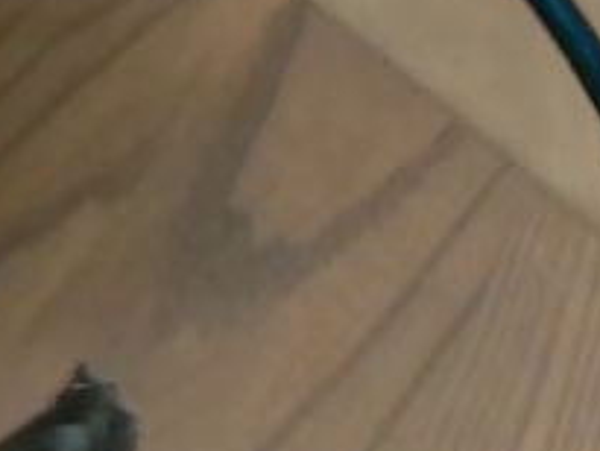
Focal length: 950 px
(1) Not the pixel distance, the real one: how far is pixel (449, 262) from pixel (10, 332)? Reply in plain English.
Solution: From pixel (449, 262) to pixel (10, 332) it is 0.119 m.
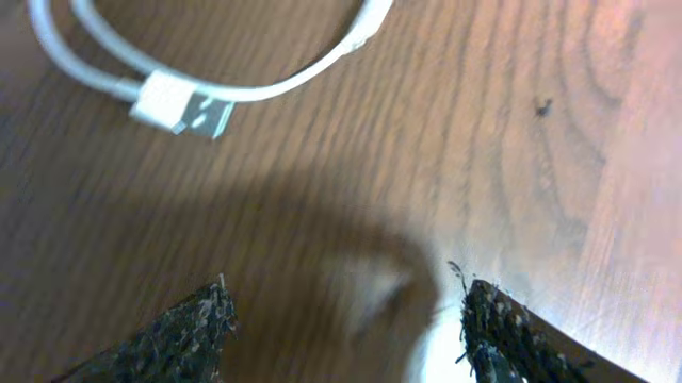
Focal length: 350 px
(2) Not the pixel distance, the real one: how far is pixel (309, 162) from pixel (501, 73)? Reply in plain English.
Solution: From pixel (309, 162) to pixel (501, 73) it is 0.076 m.
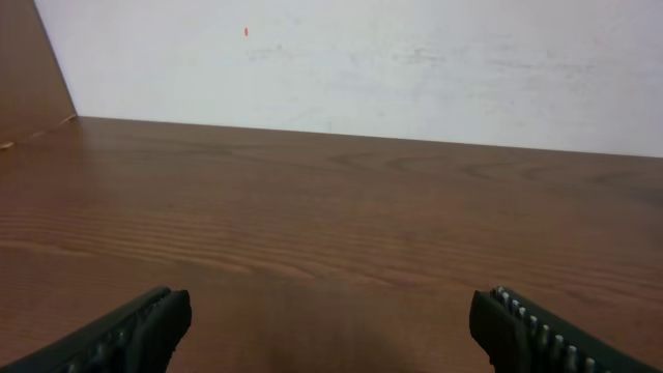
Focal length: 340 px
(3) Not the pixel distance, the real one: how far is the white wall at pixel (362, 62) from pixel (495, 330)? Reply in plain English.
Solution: From the white wall at pixel (362, 62) to pixel (495, 330) it is 0.519 m.
